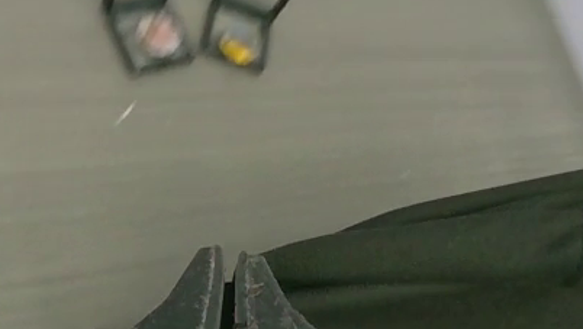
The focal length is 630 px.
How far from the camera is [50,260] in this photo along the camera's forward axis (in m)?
0.486

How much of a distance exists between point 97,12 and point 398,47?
1.186 feet

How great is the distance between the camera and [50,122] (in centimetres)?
53.0

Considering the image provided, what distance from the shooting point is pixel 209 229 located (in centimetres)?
56.0

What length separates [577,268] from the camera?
0.272m

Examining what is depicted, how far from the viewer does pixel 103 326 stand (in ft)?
1.592

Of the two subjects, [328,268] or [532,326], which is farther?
[532,326]

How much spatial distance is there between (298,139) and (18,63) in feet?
0.916

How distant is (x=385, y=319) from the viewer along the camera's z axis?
259 mm

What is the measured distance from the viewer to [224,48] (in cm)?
63.3

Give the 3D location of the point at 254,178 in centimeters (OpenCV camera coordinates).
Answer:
(-3.7, 1.4, 60.5)

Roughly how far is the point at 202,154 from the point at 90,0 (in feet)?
0.608

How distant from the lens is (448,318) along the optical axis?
266 mm

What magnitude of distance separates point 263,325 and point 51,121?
1.596 feet

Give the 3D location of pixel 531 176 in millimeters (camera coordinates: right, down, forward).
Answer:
(293, 15, 799)

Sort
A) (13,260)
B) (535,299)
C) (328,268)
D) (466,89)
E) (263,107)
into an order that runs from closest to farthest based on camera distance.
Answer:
1. (328,268)
2. (535,299)
3. (13,260)
4. (263,107)
5. (466,89)

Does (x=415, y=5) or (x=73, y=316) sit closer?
(x=73, y=316)

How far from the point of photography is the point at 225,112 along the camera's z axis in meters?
0.619

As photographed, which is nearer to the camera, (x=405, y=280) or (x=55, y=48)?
(x=405, y=280)

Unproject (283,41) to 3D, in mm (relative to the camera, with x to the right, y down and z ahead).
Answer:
(-10, -134, 692)

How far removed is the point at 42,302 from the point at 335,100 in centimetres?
37.3

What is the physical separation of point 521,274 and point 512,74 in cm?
64.5

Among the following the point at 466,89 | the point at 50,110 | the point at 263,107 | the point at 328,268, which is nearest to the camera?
the point at 328,268
